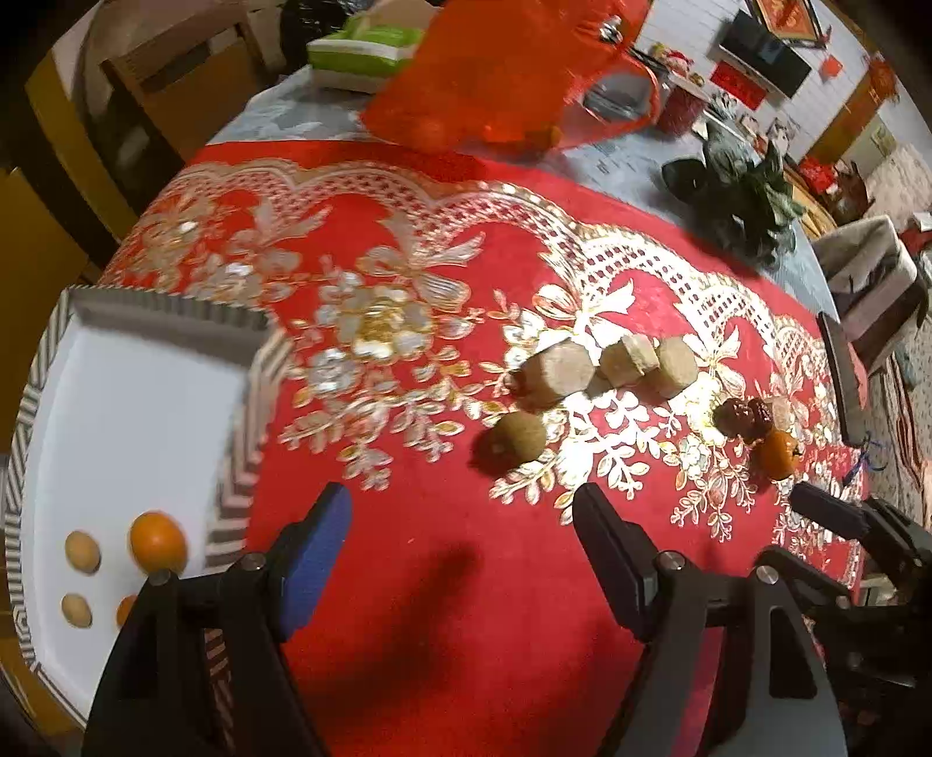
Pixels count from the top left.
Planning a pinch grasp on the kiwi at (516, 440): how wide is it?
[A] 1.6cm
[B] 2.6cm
[B] 2.6cm

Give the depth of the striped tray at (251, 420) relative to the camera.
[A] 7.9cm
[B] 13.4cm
[B] 13.4cm

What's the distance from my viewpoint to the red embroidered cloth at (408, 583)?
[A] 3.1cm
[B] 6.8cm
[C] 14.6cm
[C] 14.6cm

